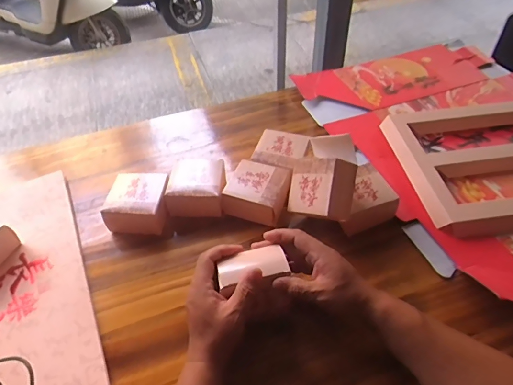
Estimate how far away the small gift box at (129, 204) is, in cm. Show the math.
Edges: (100, 210), (166, 210)
True size ≈ 10.5 cm
Size in pixels = 166 − 100 = 66 px
Focal length ≈ 380 px
Distance = focal length × true size / size in pixels = 380 × 10.5 / 66 = 60.5 cm
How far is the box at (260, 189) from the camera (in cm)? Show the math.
Edges: (225, 186), (286, 201)
True size ≈ 10.3 cm
Size in pixels = √((286 − 225)² + (201 − 186)²) = 63 px
Distance = focal length × true size / size in pixels = 380 × 10.3 / 63 = 62.1 cm
